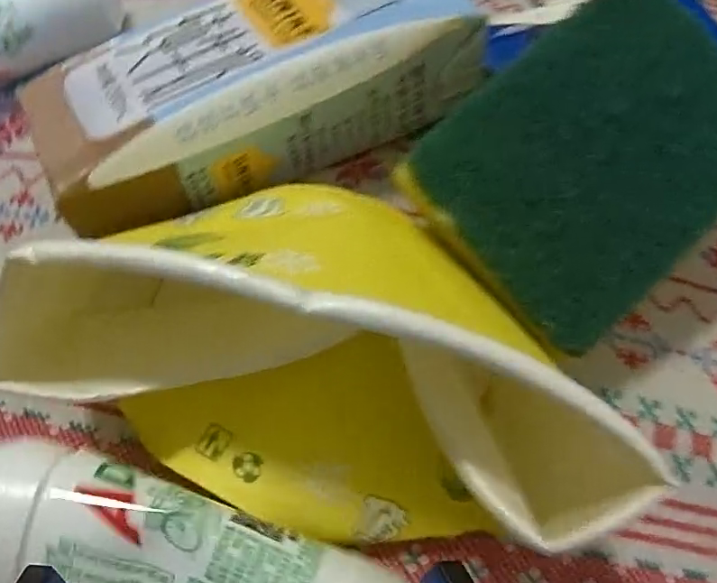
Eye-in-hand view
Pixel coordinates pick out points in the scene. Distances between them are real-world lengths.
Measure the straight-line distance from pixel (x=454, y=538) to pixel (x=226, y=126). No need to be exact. approx. 98 millimeters
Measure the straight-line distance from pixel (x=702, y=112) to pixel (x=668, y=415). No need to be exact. approx. 71 millimeters
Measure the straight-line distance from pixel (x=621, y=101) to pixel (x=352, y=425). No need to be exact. approx. 86 millimeters
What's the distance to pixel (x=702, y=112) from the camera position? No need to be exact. approx. 112 millimeters
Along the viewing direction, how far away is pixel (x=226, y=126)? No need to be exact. approx. 120 millimeters
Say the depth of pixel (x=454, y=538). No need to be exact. approx. 124 millimeters
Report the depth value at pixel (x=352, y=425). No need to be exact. approx. 120 millimeters
